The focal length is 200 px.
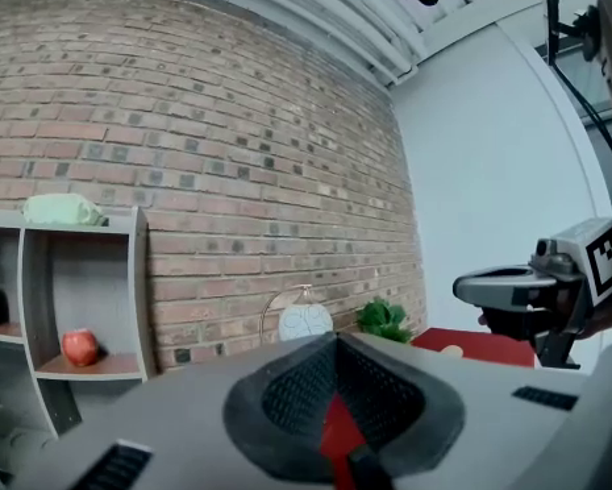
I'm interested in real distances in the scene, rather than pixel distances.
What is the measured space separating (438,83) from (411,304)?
1.64 metres

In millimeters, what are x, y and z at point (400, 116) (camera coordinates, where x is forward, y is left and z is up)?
(1322, -755, 1057)

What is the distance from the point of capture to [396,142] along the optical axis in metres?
1.26

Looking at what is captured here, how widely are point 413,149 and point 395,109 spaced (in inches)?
17.77

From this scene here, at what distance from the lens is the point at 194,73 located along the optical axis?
0.53 meters

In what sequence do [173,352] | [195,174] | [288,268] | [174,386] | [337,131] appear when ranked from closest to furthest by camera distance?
[174,386] → [173,352] → [195,174] → [288,268] → [337,131]

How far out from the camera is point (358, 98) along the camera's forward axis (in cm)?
107.5

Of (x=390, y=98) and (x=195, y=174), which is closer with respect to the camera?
(x=195, y=174)

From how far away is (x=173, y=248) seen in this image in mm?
485

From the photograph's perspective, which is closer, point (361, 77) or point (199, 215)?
point (199, 215)

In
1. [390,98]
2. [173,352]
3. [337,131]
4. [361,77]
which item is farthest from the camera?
[390,98]

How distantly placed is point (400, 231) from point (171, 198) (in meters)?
1.11

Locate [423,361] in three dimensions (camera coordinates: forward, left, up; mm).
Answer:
(64, -44, -47)

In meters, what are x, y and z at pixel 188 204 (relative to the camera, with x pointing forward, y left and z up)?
(0.517, 0.329, 0.108)

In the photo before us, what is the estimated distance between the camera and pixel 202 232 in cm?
53.1

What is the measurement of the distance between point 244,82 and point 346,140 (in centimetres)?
55.6

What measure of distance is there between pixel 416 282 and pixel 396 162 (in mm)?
817

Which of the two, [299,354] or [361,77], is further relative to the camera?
[361,77]

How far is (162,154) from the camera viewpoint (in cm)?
48.2

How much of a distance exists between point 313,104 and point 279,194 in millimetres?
540

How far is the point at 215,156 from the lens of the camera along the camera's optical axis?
569 millimetres

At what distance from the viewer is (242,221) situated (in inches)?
23.59

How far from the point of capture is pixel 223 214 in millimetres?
569
